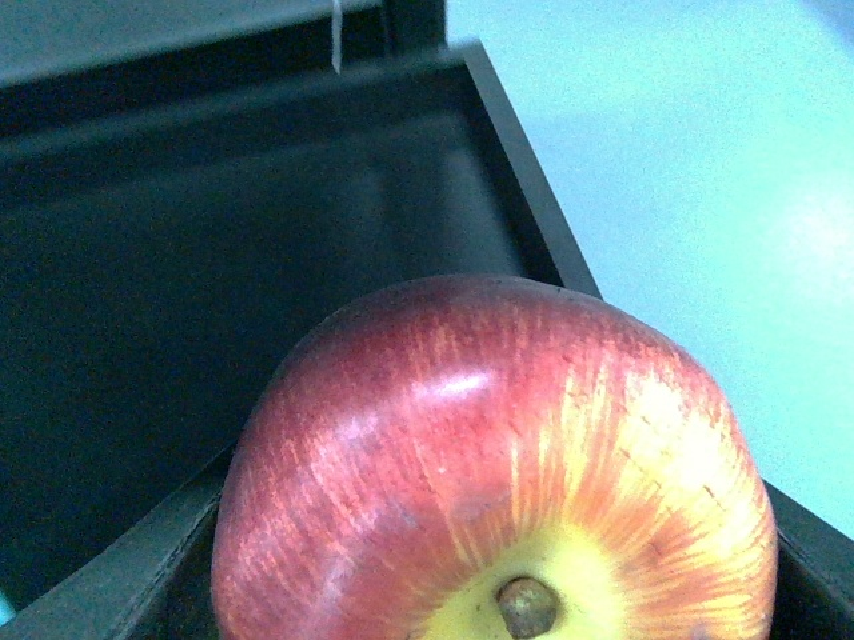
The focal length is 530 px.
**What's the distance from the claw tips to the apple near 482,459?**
I estimate 46 mm.

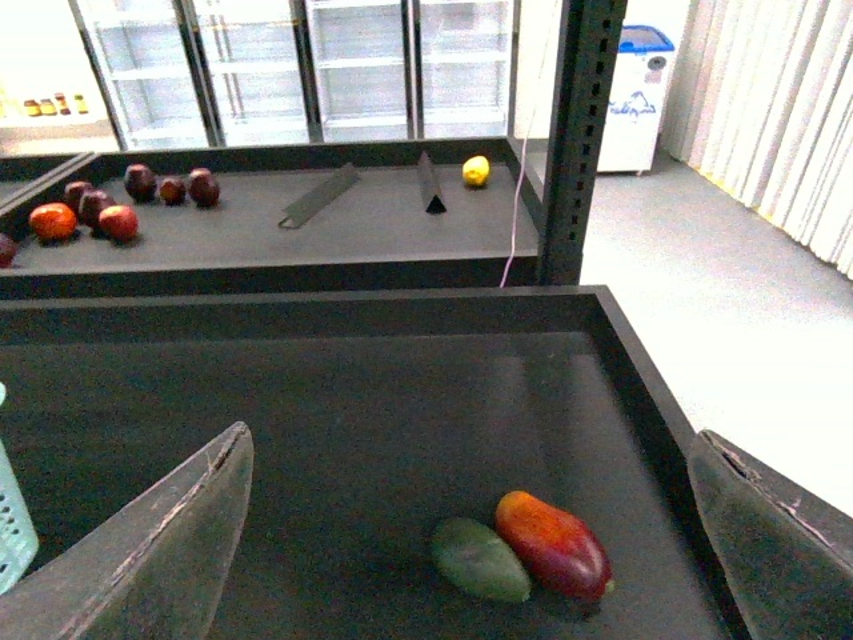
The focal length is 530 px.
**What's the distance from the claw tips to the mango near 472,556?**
I estimate 417 mm.

